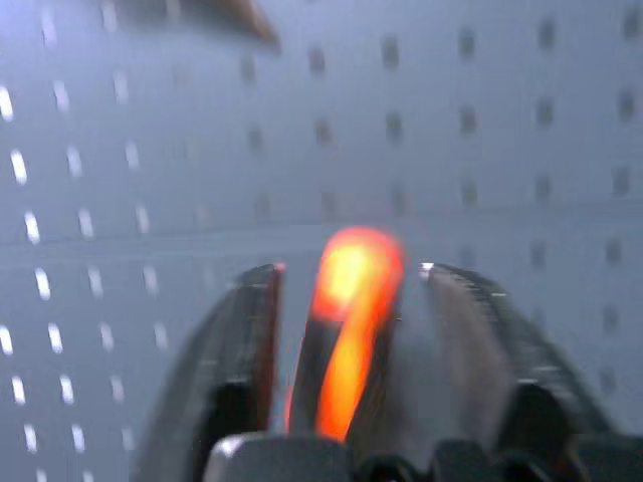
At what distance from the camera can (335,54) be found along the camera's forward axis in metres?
0.153

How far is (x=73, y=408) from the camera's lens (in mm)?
165

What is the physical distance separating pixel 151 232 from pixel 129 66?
66 millimetres

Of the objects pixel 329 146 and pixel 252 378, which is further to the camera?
pixel 329 146

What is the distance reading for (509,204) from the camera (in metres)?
0.156

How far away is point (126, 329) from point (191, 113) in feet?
0.302

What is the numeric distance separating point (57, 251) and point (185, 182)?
0.197 ft

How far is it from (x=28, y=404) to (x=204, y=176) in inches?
4.86

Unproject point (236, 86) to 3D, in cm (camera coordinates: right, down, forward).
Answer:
(-3.4, -6.2, 15.7)

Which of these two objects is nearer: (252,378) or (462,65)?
(252,378)

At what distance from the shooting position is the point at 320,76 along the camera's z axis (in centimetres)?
15.5

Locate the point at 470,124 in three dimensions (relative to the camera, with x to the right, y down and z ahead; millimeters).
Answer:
(58, -47, 153)

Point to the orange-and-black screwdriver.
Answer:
(346, 320)

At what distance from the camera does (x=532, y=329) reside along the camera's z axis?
7.3 cm

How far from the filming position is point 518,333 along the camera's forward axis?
72 millimetres

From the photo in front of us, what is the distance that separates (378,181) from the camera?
0.159 meters

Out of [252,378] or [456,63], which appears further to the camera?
[456,63]

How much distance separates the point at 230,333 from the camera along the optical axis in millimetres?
72
